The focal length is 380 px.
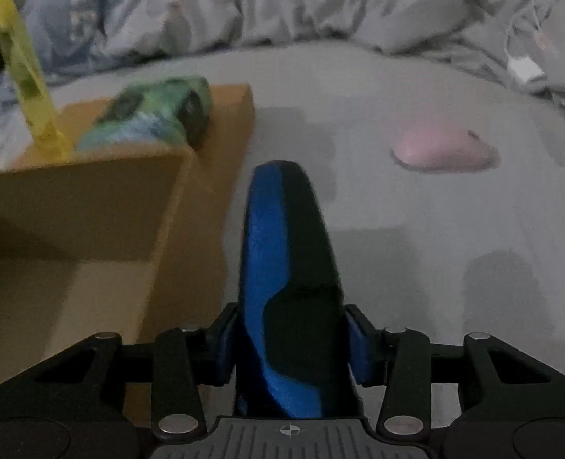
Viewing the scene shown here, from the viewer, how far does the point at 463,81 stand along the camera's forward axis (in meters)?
0.540

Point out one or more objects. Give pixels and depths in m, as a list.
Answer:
- grey bed sheet (475, 246): 0.305 m
- pink mouse (442, 146): 0.375 m

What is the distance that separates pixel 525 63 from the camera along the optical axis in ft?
1.734

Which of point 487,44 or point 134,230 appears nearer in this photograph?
point 134,230

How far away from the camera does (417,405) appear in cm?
6.2

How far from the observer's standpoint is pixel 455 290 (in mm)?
277

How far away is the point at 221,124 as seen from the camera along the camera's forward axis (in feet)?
1.280

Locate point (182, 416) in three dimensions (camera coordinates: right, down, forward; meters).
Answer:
(-0.017, 0.032, 0.058)

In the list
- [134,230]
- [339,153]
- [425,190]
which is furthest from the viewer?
[339,153]

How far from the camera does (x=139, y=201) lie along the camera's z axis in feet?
0.868

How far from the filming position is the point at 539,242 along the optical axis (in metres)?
0.299

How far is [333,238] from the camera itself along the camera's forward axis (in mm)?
330

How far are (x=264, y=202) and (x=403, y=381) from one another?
0.095m

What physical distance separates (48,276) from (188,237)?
0.660ft

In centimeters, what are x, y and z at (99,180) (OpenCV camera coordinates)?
(-13.1, -3.4, 25.2)

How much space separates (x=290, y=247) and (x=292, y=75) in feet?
1.683

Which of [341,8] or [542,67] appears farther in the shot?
[341,8]

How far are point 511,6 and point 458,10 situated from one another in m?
0.149
